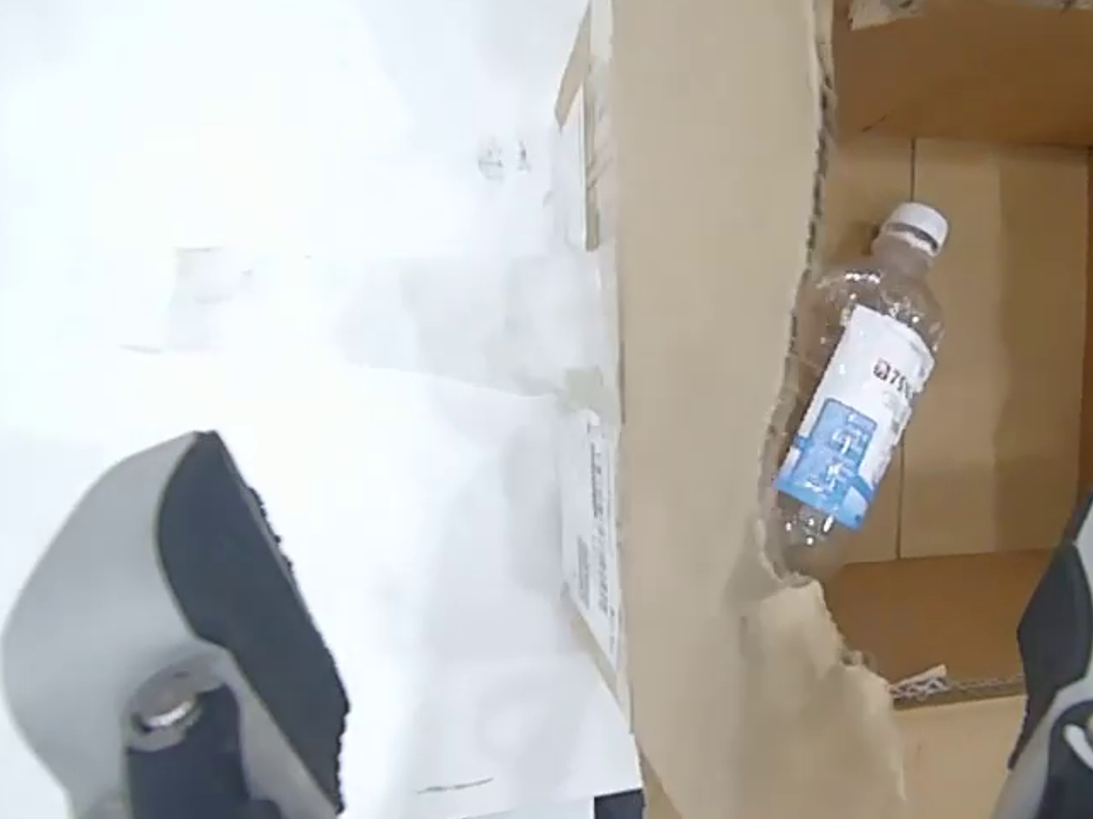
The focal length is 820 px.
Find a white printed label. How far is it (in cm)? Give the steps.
Pixel: (852, 424)
Opposite edges: (815, 508), (898, 322)
Span in pixels = √((898 − 815)² + (508 − 322)²) = 204 px
Real span ≈ 8.7 cm
Distance = focal length × real span ÷ span in pixels = 820 × 8.7 ÷ 204 = 35.0 cm
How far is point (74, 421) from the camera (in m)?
0.337
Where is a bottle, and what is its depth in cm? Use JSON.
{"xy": [874, 343], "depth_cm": 34.5}
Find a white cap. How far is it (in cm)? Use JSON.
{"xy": [920, 225], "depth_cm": 37.1}
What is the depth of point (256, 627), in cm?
9.3
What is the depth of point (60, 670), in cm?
8.1
